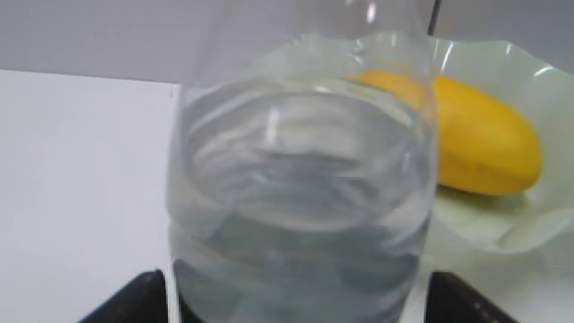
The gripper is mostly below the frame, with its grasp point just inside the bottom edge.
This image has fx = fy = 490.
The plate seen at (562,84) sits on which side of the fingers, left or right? Right.
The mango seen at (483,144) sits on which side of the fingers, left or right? Right.
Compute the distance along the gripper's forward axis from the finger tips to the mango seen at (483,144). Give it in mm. 142 millimeters.
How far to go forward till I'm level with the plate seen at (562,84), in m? 0.202 meters.
